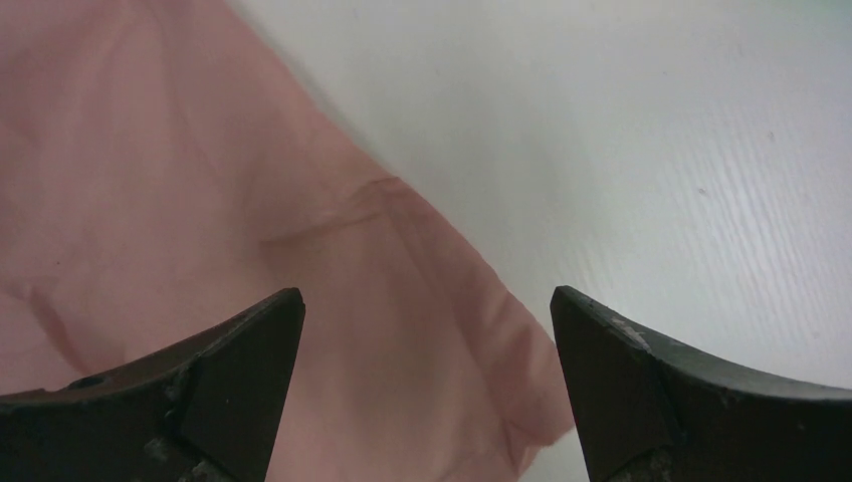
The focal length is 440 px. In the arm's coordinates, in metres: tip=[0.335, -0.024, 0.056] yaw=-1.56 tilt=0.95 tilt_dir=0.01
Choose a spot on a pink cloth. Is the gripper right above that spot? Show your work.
Pink cloth: at (193, 198)
Where the gripper would land: (428, 292)
Gap right in the image ≈ -0.096 m
Gap up in the image ≈ 0.039 m
Image right, in the arm's axes = (cos(yaw), sin(yaw)) = (cos(-1.56), sin(-1.56)) = (0.011, -1.000)
Image up, in the arm's axes = (-sin(yaw), cos(yaw)) = (1.000, 0.011)
Move = gap right × image right + gap up × image up = -0.096 × (0.011, -1.000) + 0.039 × (1.000, 0.011) = (0.038, 0.096) m
Goal = tip + move = (0.335, -0.024) + (0.038, 0.096) = (0.373, 0.072) m
Distance to move = √(0.038² + 0.096²) = 0.103 m
Lined up (within 0.02 m)? 0.103 ≥ 0.02, so no
